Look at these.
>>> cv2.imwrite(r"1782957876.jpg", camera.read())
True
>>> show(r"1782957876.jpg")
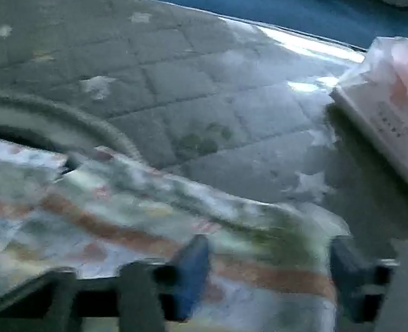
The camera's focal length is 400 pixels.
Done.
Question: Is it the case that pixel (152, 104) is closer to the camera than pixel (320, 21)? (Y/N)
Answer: Y

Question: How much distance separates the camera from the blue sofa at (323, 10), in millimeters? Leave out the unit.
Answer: 1173

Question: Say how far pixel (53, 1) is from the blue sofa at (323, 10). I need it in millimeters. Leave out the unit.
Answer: 986

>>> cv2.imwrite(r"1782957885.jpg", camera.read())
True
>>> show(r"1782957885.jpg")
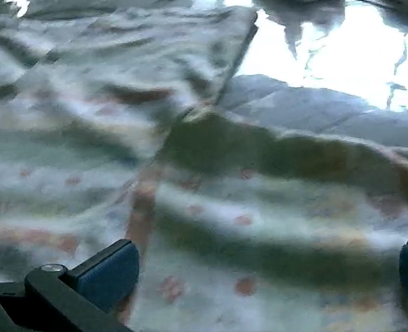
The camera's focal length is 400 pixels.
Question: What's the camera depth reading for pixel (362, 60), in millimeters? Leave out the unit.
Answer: 296

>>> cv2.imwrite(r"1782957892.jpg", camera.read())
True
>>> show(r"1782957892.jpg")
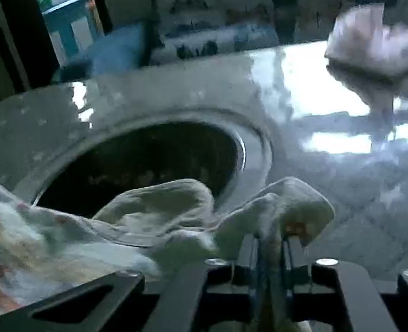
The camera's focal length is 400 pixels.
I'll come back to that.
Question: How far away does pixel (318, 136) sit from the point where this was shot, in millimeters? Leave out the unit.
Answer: 368

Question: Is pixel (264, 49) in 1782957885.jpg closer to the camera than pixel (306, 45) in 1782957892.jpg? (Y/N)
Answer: Y

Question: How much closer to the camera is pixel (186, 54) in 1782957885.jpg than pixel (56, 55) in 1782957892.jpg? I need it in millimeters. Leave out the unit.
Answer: 2647

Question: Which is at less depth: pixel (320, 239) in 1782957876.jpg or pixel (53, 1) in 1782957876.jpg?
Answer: pixel (320, 239) in 1782957876.jpg

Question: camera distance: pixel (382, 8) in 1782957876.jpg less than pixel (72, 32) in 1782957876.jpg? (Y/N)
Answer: N

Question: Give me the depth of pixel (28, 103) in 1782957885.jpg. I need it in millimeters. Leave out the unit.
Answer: 278

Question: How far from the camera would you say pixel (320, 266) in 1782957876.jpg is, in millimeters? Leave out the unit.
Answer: 194

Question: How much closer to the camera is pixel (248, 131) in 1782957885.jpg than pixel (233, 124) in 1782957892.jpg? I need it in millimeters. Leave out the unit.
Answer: 230

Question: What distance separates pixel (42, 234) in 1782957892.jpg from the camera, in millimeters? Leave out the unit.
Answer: 224

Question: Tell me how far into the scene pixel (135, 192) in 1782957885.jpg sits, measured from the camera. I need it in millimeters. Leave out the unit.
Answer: 194

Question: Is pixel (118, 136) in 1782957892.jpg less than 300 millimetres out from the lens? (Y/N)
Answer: N

